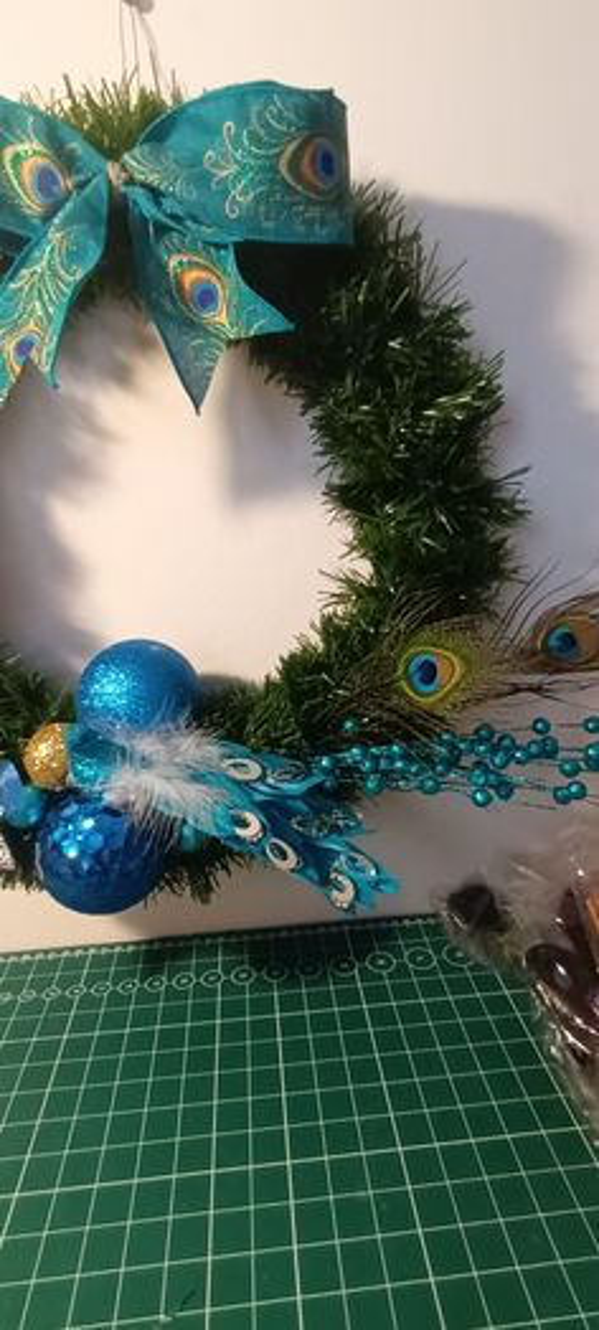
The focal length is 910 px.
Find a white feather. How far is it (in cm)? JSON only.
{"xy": [168, 777], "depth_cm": 41.5}
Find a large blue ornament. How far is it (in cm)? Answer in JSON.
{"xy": [95, 856], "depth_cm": 42.0}
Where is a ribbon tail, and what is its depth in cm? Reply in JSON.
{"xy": [194, 295], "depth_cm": 38.9}
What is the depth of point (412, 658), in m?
0.42
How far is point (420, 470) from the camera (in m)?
0.41
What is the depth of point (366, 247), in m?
0.41
